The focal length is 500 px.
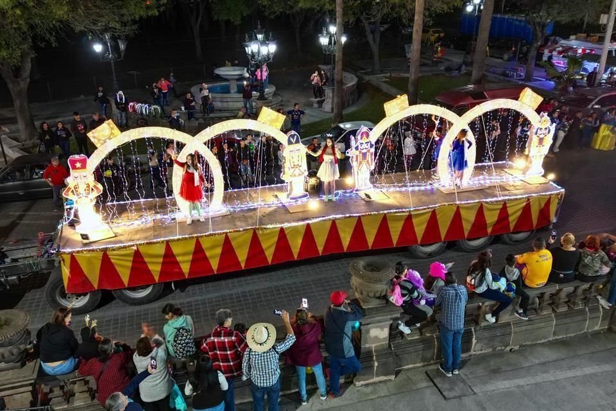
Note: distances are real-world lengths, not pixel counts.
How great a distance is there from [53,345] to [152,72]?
2966cm

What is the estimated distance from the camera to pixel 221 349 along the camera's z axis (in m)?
6.86

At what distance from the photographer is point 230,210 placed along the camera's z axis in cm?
1197

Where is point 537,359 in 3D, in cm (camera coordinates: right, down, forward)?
(399, 268, 862)

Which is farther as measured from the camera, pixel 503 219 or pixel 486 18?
pixel 486 18

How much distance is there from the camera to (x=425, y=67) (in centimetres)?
3362

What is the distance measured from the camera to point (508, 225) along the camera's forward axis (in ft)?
41.4

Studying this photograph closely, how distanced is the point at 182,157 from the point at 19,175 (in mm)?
8073

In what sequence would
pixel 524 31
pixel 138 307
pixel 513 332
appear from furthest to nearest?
1. pixel 524 31
2. pixel 138 307
3. pixel 513 332

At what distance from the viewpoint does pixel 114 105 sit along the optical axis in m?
24.1

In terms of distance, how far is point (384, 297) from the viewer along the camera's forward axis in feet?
25.8

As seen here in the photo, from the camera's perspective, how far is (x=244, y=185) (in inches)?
640

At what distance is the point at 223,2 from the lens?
33562 mm

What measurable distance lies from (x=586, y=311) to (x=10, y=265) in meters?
11.4

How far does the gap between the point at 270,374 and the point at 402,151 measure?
1281 cm

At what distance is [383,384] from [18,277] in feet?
26.5

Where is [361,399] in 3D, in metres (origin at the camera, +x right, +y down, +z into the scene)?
(0.85, 3.05, 7.82)

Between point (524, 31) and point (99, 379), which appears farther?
point (524, 31)

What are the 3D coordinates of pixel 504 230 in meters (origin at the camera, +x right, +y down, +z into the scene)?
(5.01, 0.63, 12.62)

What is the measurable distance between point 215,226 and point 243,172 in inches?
195

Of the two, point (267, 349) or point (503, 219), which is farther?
point (503, 219)

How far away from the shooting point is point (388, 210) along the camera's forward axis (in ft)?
38.7

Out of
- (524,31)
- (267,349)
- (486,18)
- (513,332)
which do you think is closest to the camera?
(267,349)
